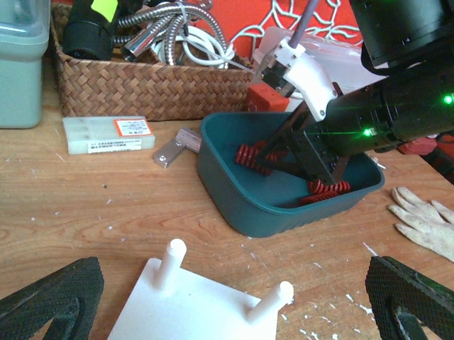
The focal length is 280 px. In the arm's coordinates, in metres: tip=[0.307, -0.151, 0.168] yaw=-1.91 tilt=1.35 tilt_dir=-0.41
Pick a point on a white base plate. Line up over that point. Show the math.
White base plate: at (199, 308)
Going straight down, the gripper lands: below the picture
Offset right in the picture ~ 0.017 m
Offset up in the picture ~ 0.049 m
Picture right, in the arm's axes = (cos(yaw), sin(yaw)) = (cos(-1.91), sin(-1.91)) = (-0.333, -0.943)
Picture up, in the arm's axes = (-sin(yaw), cos(yaw)) = (0.943, -0.333)
Move = offset right * picture right + offset up * picture up = 0.017 * (-0.333, -0.943) + 0.049 * (0.943, -0.333) = (0.041, -0.032) m
Target = tip + move = (0.307, -0.151) + (0.041, -0.032) = (0.348, -0.183) m
Length of the move = sqrt(0.041**2 + (-0.032)**2) = 0.052 m
Lined up already (within 0.02 m)? 0.052 >= 0.02, so no
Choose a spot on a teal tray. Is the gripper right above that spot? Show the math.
Teal tray: at (251, 200)
Going straight down, the gripper lands: below the picture
Offset right in the picture ~ 0.045 m
Offset up in the picture ~ 0.133 m
Picture right, in the arm's axes = (cos(yaw), sin(yaw)) = (cos(-1.91), sin(-1.91)) = (-0.333, -0.943)
Picture up, in the arm's axes = (-sin(yaw), cos(yaw)) = (0.943, -0.333)
Move = offset right * picture right + offset up * picture up = 0.045 * (-0.333, -0.943) + 0.133 * (0.943, -0.333) = (0.110, -0.087) m
Target = tip + move = (0.307, -0.151) + (0.110, -0.087) = (0.417, -0.238) m
Length of the move = sqrt(0.110**2 + (-0.087)**2) = 0.140 m
Lined up (within 0.02 m)? 0.140 >= 0.02, so no
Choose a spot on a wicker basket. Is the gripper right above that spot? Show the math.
Wicker basket: at (158, 91)
Going straight down, the gripper lands: below the picture
Offset right in the picture ~ -0.076 m
Offset up in the picture ~ 0.290 m
Picture right, in the arm's axes = (cos(yaw), sin(yaw)) = (cos(-1.91), sin(-1.91)) = (-0.333, -0.943)
Picture up, in the arm's axes = (-sin(yaw), cos(yaw)) = (0.943, -0.333)
Move = offset right * picture right + offset up * picture up = -0.076 * (-0.333, -0.943) + 0.290 * (0.943, -0.333) = (0.299, -0.025) m
Target = tip + move = (0.307, -0.151) + (0.299, -0.025) = (0.606, -0.176) m
Length of the move = sqrt(0.299**2 + (-0.025)**2) = 0.300 m
Lined up (within 0.02 m)? 0.300 >= 0.02, so no
